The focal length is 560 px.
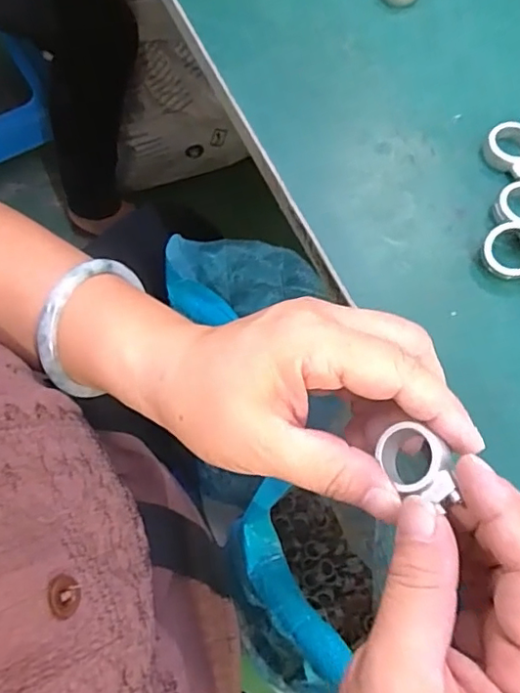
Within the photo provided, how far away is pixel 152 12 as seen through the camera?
783mm

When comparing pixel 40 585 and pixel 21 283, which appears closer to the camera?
pixel 40 585

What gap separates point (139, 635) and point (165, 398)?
88 mm

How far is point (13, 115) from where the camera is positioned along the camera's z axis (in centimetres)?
94.0

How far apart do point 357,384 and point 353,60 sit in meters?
0.217

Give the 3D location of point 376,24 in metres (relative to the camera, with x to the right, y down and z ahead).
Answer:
(0.070, -0.194, 0.329)

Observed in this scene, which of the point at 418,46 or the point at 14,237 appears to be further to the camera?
the point at 418,46

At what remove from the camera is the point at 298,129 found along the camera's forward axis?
30.9 centimetres

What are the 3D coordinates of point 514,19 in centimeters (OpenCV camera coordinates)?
(15.2, -19.6, 33.3)

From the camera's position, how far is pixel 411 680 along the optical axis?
0.557 ft

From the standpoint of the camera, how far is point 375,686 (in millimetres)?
173

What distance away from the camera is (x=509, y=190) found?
0.283 metres

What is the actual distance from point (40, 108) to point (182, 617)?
3.007ft

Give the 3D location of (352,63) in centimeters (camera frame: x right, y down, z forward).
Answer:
(5.3, -16.6, 32.0)

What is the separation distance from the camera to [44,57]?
80.2cm

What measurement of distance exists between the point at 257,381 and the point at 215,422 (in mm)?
24

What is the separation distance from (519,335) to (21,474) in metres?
0.224

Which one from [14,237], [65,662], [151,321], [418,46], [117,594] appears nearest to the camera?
[65,662]

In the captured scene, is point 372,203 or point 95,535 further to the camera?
point 372,203

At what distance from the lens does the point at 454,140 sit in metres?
0.305

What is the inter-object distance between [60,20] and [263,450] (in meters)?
0.732

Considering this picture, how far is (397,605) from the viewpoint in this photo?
18.2 centimetres

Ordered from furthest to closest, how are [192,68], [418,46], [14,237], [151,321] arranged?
[192,68] > [418,46] > [14,237] > [151,321]
